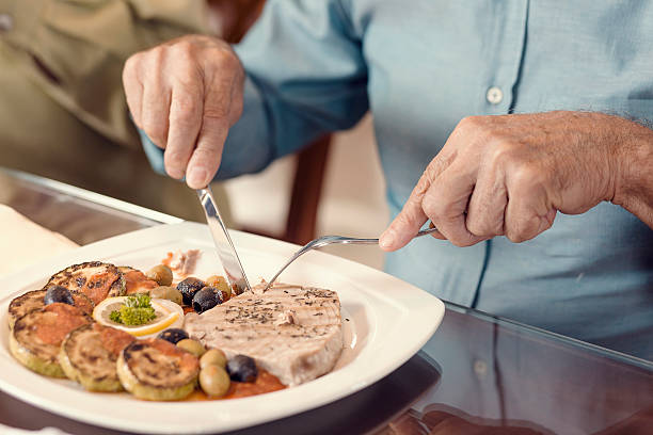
Prompt: In the real world, how long is the grilled zucchini slice @ <38, 304>?
Response: 5.3 cm

Prompt: Longest visible extent of the lemon slice @ <148, 328>?
Response: 5.7 cm

